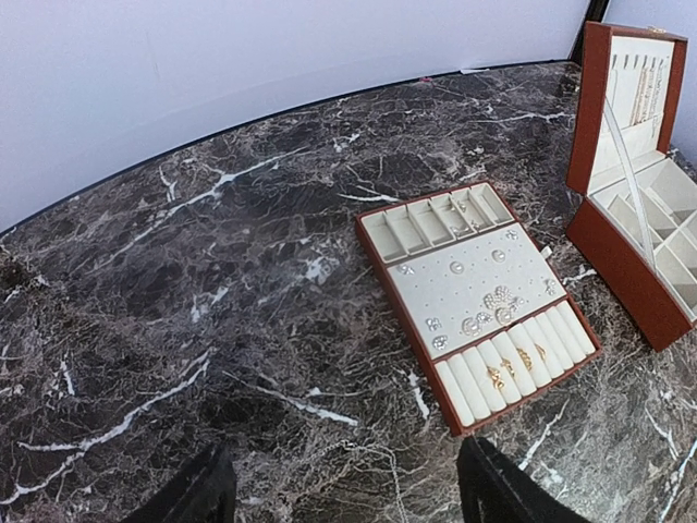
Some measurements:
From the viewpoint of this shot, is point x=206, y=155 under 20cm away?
no

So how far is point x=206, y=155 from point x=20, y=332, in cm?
30.9cm

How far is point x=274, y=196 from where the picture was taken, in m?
0.392m

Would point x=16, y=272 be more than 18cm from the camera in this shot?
yes

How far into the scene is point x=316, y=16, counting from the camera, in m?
0.407m

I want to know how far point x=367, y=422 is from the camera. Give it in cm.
26.9cm

